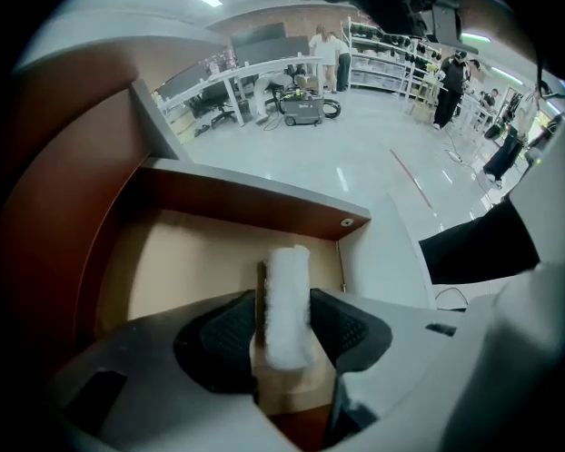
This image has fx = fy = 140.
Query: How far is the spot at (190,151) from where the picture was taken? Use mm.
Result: 1710
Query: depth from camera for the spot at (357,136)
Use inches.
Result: 45.8
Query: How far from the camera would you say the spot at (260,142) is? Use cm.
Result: 138.9
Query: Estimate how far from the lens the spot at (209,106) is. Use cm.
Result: 160.7
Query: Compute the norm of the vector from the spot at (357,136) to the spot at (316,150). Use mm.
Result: 526
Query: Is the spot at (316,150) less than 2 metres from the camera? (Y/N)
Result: Y
